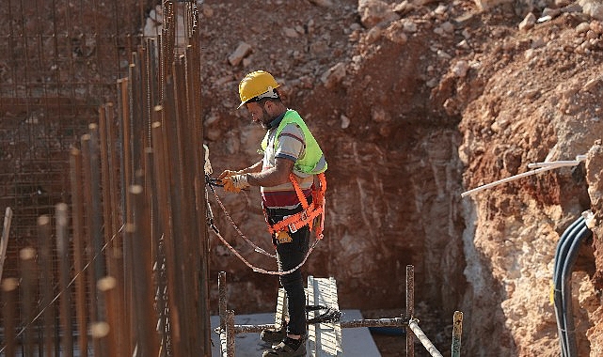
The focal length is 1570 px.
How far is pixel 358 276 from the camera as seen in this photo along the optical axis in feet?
53.4

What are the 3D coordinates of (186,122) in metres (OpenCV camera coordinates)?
(-0.49, -0.24, 6.68)

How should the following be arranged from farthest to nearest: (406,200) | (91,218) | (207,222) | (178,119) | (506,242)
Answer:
(406,200)
(506,242)
(207,222)
(178,119)
(91,218)

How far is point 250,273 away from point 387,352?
1638mm

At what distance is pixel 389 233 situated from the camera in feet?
52.4

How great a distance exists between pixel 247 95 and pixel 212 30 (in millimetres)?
9097

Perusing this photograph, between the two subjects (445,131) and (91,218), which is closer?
(91,218)

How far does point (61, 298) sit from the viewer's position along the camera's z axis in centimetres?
354

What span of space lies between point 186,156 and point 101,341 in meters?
3.17

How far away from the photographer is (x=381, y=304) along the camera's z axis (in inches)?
648

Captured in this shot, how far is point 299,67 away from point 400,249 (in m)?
2.21

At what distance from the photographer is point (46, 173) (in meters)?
13.3

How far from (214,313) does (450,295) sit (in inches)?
104

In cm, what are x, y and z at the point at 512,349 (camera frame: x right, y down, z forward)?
(174, 141, 1295)

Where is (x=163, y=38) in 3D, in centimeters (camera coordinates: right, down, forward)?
(-73, -74, 828)

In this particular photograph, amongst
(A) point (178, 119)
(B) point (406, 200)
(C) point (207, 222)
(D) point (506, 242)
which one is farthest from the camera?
(B) point (406, 200)

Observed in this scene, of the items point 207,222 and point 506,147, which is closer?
point 207,222

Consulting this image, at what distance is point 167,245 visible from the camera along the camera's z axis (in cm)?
467

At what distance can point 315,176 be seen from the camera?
350 inches

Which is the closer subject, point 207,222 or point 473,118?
point 207,222

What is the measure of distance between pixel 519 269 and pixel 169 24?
5164 mm

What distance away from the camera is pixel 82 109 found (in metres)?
14.9

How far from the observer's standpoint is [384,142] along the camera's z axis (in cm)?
1587
